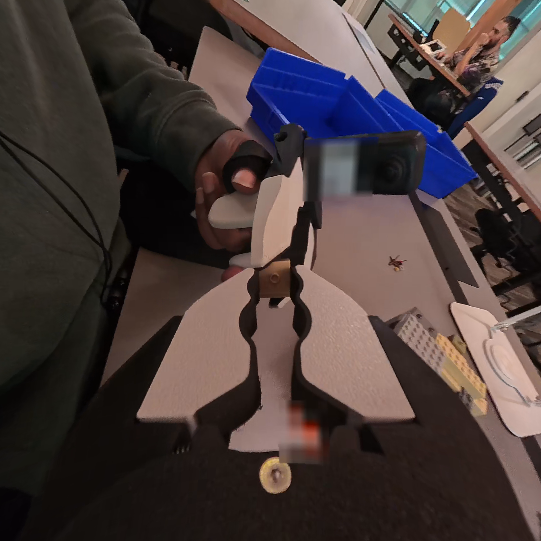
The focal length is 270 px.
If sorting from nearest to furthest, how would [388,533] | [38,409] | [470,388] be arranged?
[388,533]
[38,409]
[470,388]

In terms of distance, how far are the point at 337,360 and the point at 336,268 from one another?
1.065ft

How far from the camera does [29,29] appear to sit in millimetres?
155

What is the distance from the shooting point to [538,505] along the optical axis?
0.320 m

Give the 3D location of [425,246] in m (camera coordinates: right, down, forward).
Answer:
(0.344, -0.051, 0.586)

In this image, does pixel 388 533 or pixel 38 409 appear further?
pixel 38 409

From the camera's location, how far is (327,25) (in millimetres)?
1032

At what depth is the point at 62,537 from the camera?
40mm

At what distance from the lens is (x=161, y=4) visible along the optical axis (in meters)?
1.069

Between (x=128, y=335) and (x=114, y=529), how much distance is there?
194mm

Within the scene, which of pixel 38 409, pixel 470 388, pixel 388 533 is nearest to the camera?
pixel 388 533

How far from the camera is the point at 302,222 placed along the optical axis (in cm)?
19.5

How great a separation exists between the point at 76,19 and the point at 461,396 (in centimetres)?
47.8

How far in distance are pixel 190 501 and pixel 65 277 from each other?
0.561 feet

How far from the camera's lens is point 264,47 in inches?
28.13

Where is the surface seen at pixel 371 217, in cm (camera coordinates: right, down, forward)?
(20.2, -10.2, 53.2)

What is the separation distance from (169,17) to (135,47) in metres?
1.072

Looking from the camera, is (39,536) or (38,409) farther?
(38,409)

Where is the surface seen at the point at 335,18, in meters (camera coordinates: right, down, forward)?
(0.291, -1.097, 1.244)

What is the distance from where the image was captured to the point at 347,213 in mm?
493

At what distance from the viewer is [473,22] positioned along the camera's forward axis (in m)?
5.152

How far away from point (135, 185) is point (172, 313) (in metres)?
0.136

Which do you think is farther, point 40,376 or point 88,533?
point 40,376
